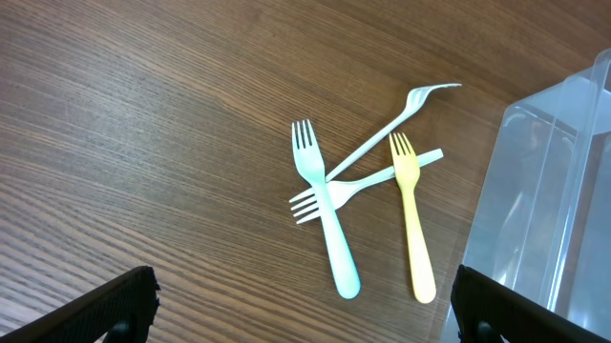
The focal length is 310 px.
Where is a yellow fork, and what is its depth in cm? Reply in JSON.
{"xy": [404, 155], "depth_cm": 29.0}
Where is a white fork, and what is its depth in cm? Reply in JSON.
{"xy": [342, 190], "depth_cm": 27.3}
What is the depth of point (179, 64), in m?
0.263
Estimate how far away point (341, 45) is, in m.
0.299
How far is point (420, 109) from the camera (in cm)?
31.0
